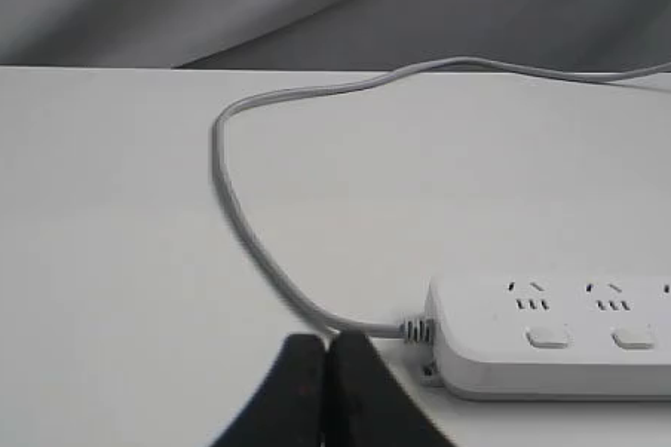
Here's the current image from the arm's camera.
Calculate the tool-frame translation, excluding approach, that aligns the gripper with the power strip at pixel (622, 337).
right: 13.7 cm, down: 9.8 cm
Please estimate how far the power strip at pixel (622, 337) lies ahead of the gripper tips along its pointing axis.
19.8 cm
